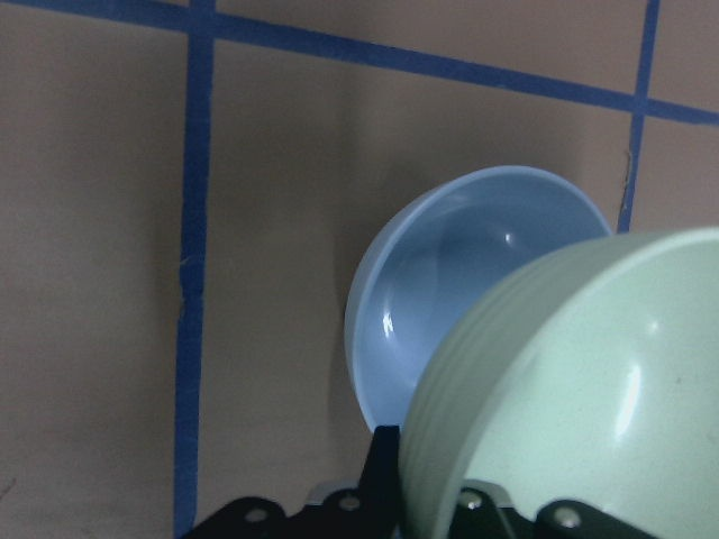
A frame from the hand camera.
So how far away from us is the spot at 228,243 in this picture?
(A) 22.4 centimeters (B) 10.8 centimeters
(A)
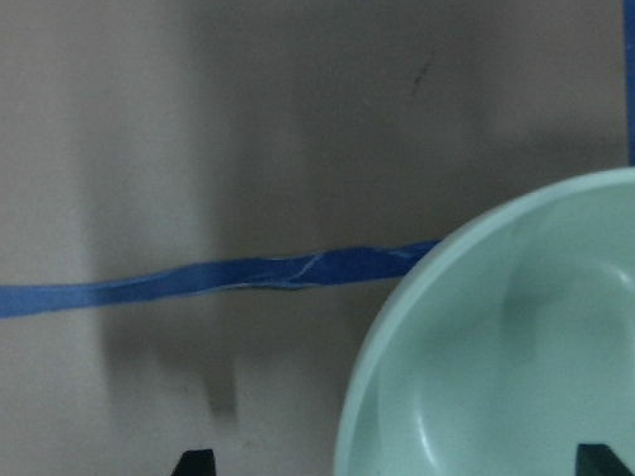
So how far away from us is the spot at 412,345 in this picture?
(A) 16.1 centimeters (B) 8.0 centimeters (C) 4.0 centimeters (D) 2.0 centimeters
(A)
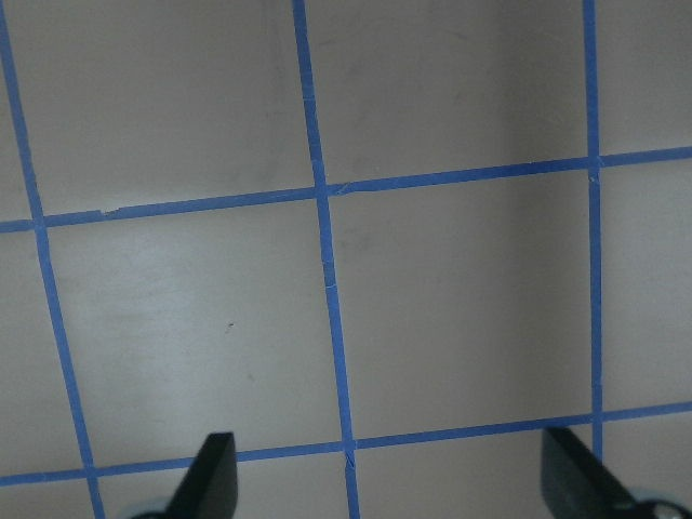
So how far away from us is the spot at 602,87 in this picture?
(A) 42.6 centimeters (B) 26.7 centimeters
(A)
